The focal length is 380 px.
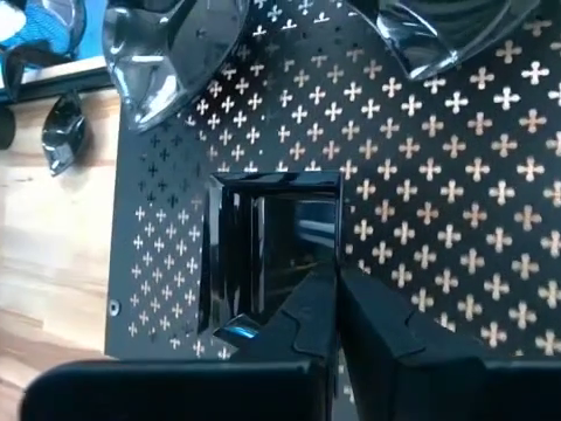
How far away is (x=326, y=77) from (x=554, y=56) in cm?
8.1

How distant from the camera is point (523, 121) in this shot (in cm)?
12.0

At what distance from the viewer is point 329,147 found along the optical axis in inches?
6.16

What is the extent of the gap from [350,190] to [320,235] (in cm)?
2.2

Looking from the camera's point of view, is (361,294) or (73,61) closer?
(361,294)

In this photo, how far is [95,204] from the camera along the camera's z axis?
48.0 cm

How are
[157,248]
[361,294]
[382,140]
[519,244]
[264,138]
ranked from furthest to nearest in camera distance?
[157,248], [264,138], [382,140], [519,244], [361,294]

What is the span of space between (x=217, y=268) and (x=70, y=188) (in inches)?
17.57

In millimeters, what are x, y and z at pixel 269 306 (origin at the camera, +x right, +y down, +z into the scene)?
(-4, 38, 151)

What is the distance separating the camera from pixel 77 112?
483mm

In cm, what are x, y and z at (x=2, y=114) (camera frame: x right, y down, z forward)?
(-40.5, -14.1, 57.6)

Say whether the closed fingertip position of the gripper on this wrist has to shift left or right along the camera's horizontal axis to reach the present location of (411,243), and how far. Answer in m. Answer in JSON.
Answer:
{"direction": "right", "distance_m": 0.031}

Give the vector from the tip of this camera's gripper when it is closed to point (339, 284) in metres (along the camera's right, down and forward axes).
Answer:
(-0.003, -0.001, -0.018)

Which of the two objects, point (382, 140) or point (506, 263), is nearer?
point (506, 263)

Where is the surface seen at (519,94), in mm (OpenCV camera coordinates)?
(80, -39, 121)

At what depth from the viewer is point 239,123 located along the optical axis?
18.2 cm

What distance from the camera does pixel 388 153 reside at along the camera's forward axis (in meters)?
0.14

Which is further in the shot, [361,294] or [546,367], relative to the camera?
[361,294]

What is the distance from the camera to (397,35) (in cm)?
13.7

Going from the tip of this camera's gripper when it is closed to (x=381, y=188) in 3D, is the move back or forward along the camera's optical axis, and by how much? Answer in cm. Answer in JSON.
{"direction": "forward", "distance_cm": 3.6}

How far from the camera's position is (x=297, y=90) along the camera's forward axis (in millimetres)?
165

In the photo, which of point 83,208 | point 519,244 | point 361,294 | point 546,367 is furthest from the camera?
point 83,208

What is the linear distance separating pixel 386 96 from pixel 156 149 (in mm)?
126

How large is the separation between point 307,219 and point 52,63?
1.834 feet

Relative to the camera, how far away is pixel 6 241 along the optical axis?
0.59 meters

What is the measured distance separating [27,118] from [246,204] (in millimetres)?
566

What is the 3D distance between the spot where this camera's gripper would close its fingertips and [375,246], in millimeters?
42
